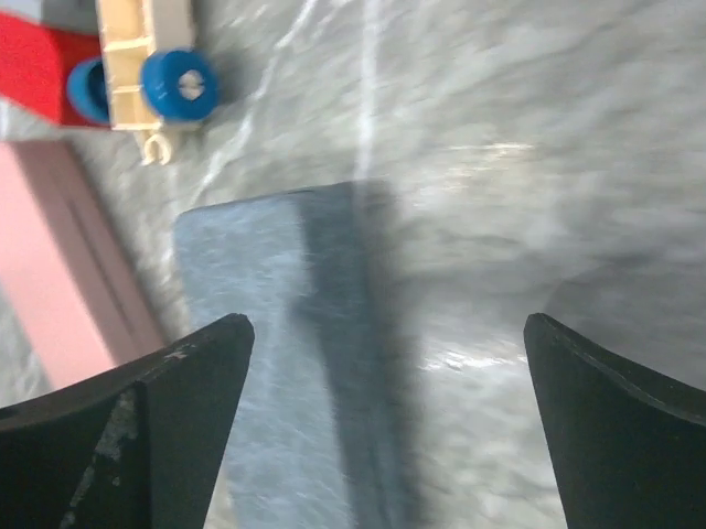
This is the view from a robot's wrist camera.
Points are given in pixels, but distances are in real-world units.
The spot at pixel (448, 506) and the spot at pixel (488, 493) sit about 2 centimeters from each other.
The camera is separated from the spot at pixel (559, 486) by 11 centimeters.
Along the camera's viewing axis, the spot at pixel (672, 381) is 8 centimeters out.
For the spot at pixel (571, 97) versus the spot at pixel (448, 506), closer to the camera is the spot at pixel (571, 97).
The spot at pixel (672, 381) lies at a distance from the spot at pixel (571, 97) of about 9 centimeters.
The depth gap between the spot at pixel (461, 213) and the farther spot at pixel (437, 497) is 3 centimeters.
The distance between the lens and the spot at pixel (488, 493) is 18 centimeters.
